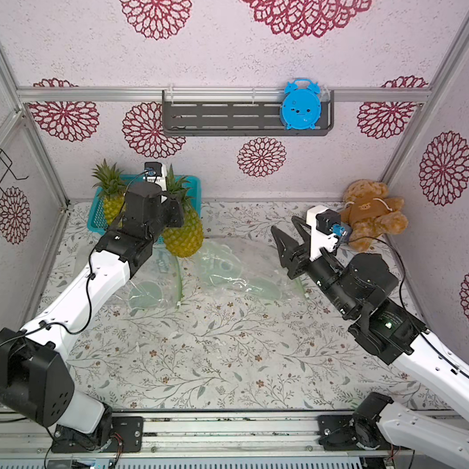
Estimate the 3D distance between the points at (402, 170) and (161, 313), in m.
0.938
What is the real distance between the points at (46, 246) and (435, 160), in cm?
128.2
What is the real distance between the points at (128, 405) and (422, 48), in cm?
118.3
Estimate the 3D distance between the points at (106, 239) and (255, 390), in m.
0.541
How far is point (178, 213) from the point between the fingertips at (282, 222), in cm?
22.1
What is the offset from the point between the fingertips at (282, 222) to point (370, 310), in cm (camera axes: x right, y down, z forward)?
9.7, 13.7, -15.3
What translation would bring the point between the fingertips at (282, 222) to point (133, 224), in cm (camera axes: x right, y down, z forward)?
-28.2, 0.5, -4.9
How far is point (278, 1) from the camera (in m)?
0.787
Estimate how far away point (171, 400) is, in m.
0.807
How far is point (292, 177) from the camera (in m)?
1.213
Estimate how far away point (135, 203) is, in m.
0.579
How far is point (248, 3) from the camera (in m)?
0.790
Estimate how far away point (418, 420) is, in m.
0.594
